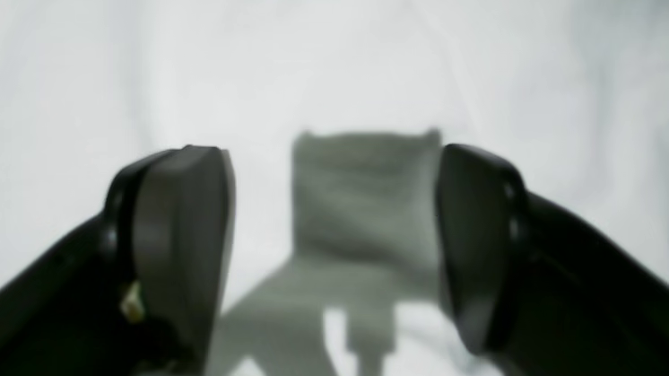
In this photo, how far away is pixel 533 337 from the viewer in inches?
3.11

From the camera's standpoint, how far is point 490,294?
0.084 meters

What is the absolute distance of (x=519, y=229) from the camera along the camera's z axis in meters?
0.078

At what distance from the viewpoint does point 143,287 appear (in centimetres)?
7.9

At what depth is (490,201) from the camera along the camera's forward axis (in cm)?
8.6

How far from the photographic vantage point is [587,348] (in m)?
0.068

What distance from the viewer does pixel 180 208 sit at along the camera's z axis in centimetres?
8.2

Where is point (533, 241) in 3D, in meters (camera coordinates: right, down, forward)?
(0.031, 0.009, 0.078)

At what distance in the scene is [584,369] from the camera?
69mm

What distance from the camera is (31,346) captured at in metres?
0.061
